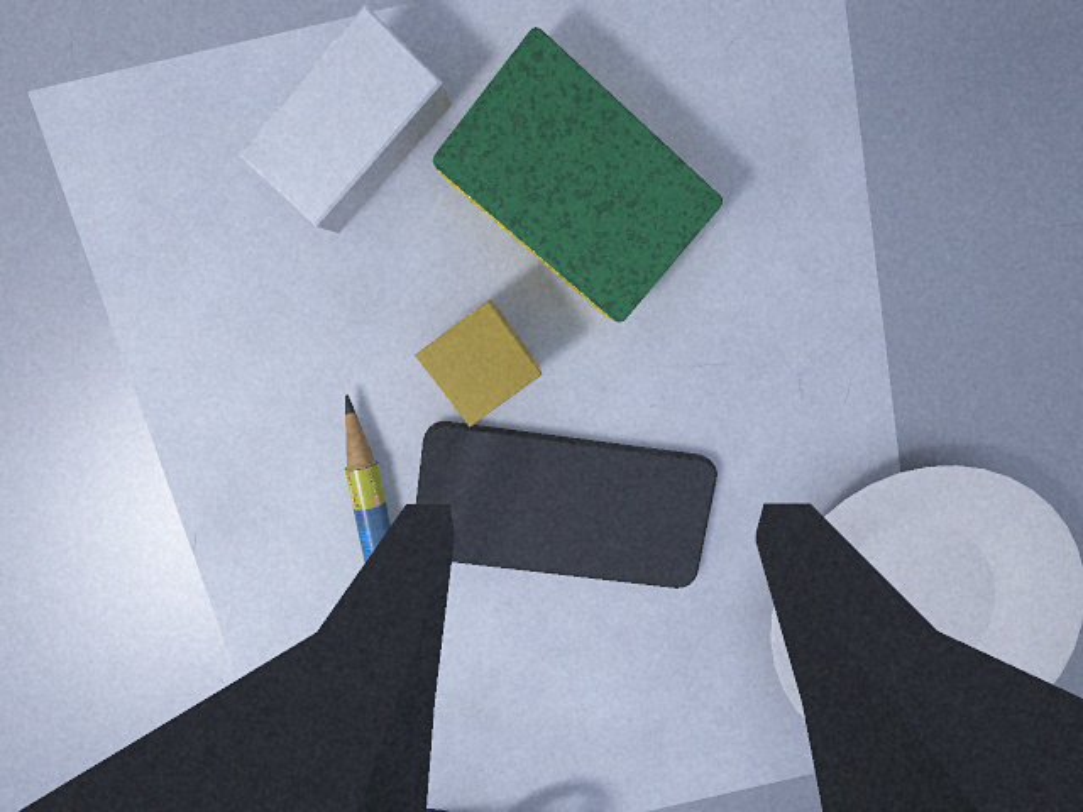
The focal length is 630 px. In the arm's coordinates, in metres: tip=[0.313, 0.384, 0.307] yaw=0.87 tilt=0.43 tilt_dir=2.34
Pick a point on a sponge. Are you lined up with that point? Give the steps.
Sponge: at (576, 178)
Going straight down, the gripper lands at: (545, 363)
Error right in the picture ≈ 0.012 m
Error up in the picture ≈ 0.083 m
Picture right, in the arm's axes = (cos(yaw), sin(yaw)) = (cos(0.87), sin(0.87)) = (0.645, 0.764)
Picture up, in the arm's axes = (-sin(yaw), cos(yaw)) = (-0.764, 0.645)
Move = error right × picture right + error up × picture up = 0.012 × (0.645, 0.764) + 0.083 × (-0.764, 0.645) = (-0.056, 0.063) m
Target = tip + move = (0.313, 0.384) + (-0.056, 0.063) = (0.257, 0.447) m
Distance to move = √((-0.056)² + 0.063²) = 0.084 m
Lined up (within 0.02 m)? 0.084 ≥ 0.02, so no
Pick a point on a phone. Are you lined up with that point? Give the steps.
Phone: at (569, 503)
Going straight down, the gripper lands at: (545, 363)
Error right in the picture ≈ 0.012 m
Error up in the picture ≈ -0.071 m
Picture right, in the arm's axes = (cos(yaw), sin(yaw)) = (cos(0.87), sin(0.87)) = (0.645, 0.764)
Picture up, in the arm's axes = (-sin(yaw), cos(yaw)) = (-0.764, 0.645)
Move = error right × picture right + error up × picture up = 0.012 × (0.645, 0.764) + (-0.071) × (-0.764, 0.645) = (0.062, -0.037) m
Target = tip + move = (0.313, 0.384) + (0.062, -0.037) = (0.375, 0.347) m
Distance to move = √(0.062² + (-0.037)²) = 0.072 m
Lined up (within 0.02 m)? 0.072 ≥ 0.02, so no
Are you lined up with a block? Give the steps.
Block: at (479, 362)
Going straight down, the gripper lands at: (545, 363)
Error right in the picture ≈ -0.031 m
Error up in the picture ≈ 0.005 m
Picture right, in the arm's axes = (cos(yaw), sin(yaw)) = (cos(0.87), sin(0.87)) = (0.645, 0.764)
Picture up, in the arm's axes = (-sin(yaw), cos(yaw)) = (-0.764, 0.645)
Move = error right × picture right + error up × picture up = -0.031 × (0.645, 0.764) + 0.005 × (-0.764, 0.645) = (-0.024, -0.020) m
Target = tip + move = (0.313, 0.384) + (-0.024, -0.020) = (0.289, 0.364) m
Distance to move = √((-0.024)² + (-0.020)²) = 0.031 m
Lined up (within 0.02 m)? 0.031 ≥ 0.02, so no
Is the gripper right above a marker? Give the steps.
Marker: at (364, 484)
Going straight down, the gripper lands at: (545, 363)
Error right in the picture ≈ -0.090 m
Error up in the picture ≈ -0.056 m
Picture right, in the arm's axes = (cos(yaw), sin(yaw)) = (cos(0.87), sin(0.87)) = (0.645, 0.764)
Picture up, in the arm's axes = (-sin(yaw), cos(yaw)) = (-0.764, 0.645)
Move = error right × picture right + error up × picture up = -0.090 × (0.645, 0.764) + (-0.056) × (-0.764, 0.645) = (-0.015, -0.105) m
Target = tip + move = (0.313, 0.384) + (-0.015, -0.105) = (0.298, 0.279) m
Distance to move = √((-0.015)² + (-0.105)²) = 0.106 m
Lined up (within 0.02 m)? 0.106 ≥ 0.02, so no
